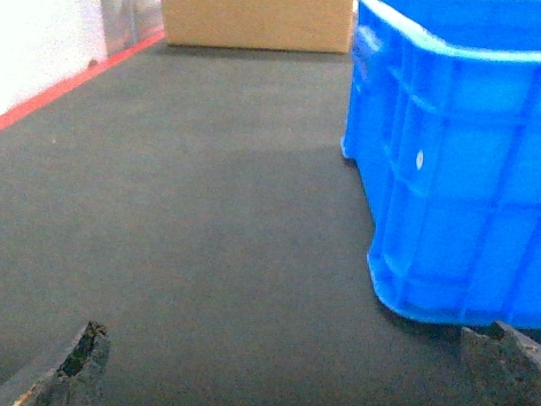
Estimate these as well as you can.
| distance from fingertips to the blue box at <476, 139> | 7.2 in |
